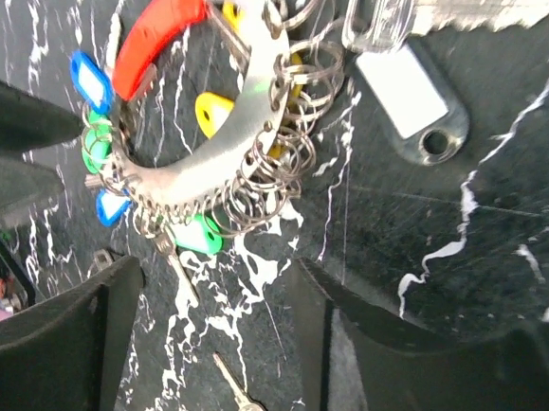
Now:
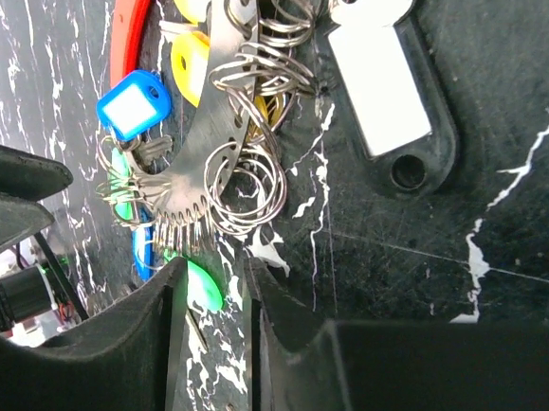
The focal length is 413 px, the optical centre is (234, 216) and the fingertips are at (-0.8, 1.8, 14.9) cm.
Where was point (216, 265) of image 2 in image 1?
[222, 222]
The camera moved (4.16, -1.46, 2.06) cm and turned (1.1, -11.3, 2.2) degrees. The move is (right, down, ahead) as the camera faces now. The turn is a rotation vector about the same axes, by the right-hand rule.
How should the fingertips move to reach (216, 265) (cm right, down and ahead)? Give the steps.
Same point in image 1: (222, 222)
Lens distortion: small
Corrected for the turn = (222, 222) rotated by (-1.1, 11.3, -2.2) degrees = (305, 229)
Shift in x = 305 - 216 = 89 px
Pixels from centre = 305 - 234 = 71 px
Depth = (focal length · move right - pixels from centre · move ahead) / shift = (413 · 4.16 - 71 · 2.06) / 89 = (1718.08 - 146.26) / 89 = 1571.82 / 89 = 17.7 cm
Right of the camera = (x - centre x) · depth / focal length = (216 - 234) · 17.7 / 413 = -0.8 cm
Down from the camera = (y - centre y) · depth / focal length = (265 - 216) · 17.7 / 413 = 2.1 cm
From the fingertips = (right, down, depth) - fingertips = (-0.8, 2.1, 17.7) - (-0.8, 1.8, 14.9) = (0.0, 0.3, 2.8) cm
Between the fingers? no
